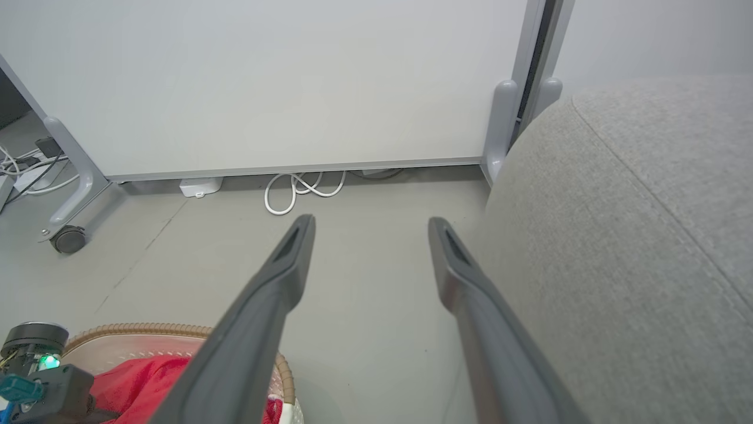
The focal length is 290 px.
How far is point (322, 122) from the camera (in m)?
0.58
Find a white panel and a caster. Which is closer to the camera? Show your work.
White panel: at (265, 89), depth ≈ 54.0 cm
Caster: at (67, 239), depth ≈ 60.7 cm
Compare the depths: 54.0 < 60.7
Closer to the camera: white panel
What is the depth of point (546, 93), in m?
0.52
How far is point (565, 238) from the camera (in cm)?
19.2
